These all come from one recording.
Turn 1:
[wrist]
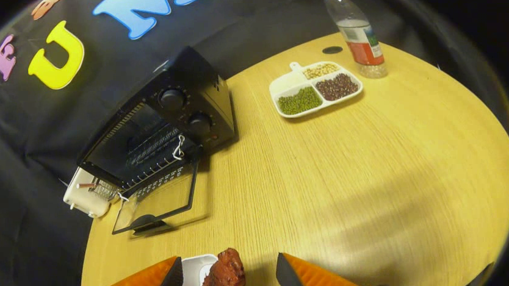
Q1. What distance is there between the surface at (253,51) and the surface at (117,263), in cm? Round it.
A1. 79

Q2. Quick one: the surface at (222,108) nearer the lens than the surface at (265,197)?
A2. no

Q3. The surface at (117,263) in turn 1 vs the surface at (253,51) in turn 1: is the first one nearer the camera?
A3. yes

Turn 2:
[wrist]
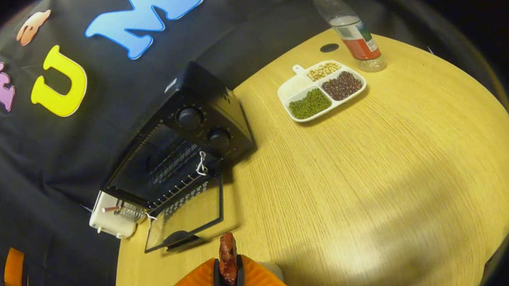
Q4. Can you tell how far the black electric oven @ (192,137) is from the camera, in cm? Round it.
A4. 33

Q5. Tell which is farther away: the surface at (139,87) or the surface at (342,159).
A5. surface at (139,87)

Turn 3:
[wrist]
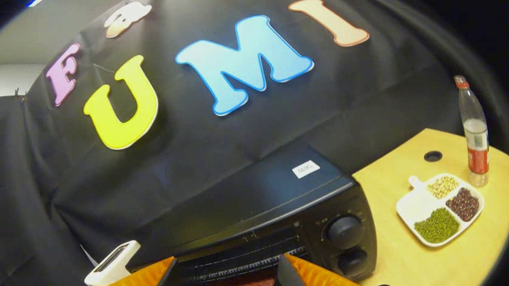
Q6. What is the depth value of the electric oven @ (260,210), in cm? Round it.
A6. 20

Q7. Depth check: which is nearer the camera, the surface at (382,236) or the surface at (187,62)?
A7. surface at (382,236)

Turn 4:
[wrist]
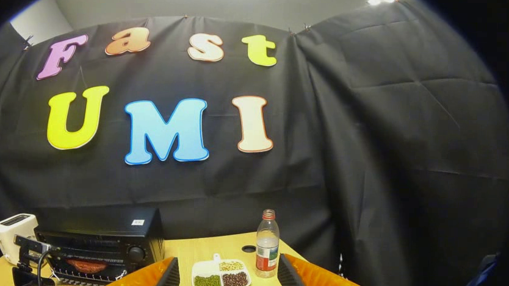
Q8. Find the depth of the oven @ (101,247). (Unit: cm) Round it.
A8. 28

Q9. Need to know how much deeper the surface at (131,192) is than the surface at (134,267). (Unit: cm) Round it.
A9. 34

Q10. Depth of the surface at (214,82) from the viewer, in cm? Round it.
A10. 85

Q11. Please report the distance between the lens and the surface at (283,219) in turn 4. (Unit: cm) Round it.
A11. 81

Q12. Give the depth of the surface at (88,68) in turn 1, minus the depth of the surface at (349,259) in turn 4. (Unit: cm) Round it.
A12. -16

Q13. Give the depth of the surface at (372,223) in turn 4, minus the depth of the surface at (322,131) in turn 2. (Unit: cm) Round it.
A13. 33

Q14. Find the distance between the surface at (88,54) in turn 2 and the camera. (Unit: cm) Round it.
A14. 44

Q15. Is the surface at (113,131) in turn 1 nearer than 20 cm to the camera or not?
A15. no

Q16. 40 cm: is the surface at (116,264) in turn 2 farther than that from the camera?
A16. yes

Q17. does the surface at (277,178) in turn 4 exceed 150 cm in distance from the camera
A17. no

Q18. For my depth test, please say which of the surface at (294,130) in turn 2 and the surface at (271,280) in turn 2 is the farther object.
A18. surface at (294,130) in turn 2

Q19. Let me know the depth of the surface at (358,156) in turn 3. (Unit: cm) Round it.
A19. 54

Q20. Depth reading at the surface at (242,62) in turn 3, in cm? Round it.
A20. 53

